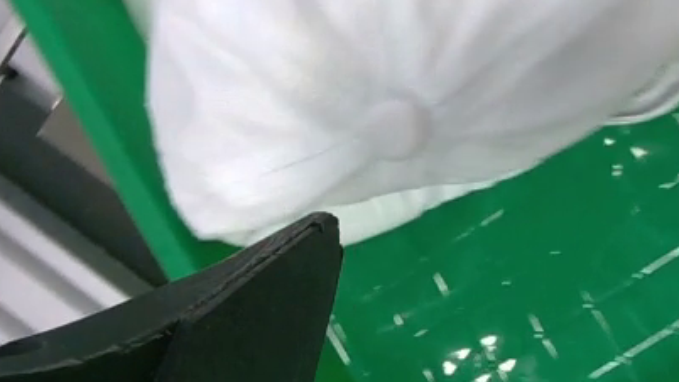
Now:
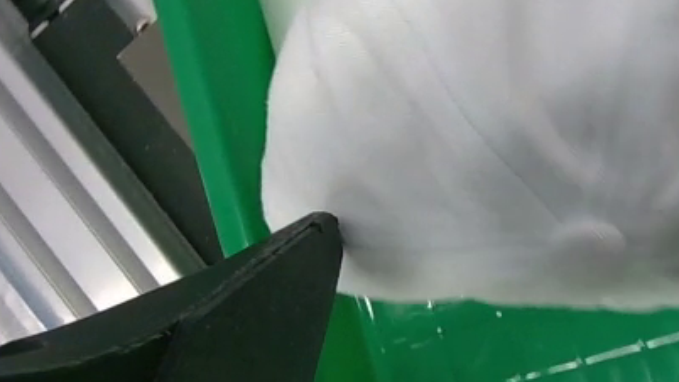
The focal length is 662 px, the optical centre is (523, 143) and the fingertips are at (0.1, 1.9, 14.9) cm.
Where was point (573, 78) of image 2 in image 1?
out of view
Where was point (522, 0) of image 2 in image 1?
out of view
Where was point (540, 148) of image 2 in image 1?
[343, 56]
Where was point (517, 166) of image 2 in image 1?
[331, 75]
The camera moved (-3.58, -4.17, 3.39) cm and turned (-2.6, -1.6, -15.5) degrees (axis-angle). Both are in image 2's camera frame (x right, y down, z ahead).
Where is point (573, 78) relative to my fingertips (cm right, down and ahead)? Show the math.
Same point in image 1: out of view, so can't triangulate
Depth by eye: about 13.1 cm
Right of the camera = (x - centre x) * depth / focal length = (573 - 523) * 13.1 / 662 = 1.0 cm
Down from the camera = (y - centre y) * depth / focal length = (78 - 143) * 13.1 / 662 = -1.3 cm
Offset = (right, down, depth) - fingertips = (1.0, -1.3, 13.1) - (0.1, 1.9, 14.9) = (0.9, -3.2, -1.8) cm
If I closed now, would that point be between the fingertips? no
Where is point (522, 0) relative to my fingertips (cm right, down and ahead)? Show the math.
Same point in image 1: out of view, so can't triangulate
Depth by eye: about 13.0 cm
Right of the camera = (x - centre x) * depth / focal length = (522 - 523) * 13.0 / 662 = 0.0 cm
Down from the camera = (y - centre y) * depth / focal length = (0 - 143) * 13.0 / 662 = -2.8 cm
Offset = (right, down, depth) - fingertips = (0.0, -2.8, 13.0) - (0.1, 1.9, 14.9) = (-0.1, -4.7, -1.9) cm
If I closed now, would that point be between the fingertips? no
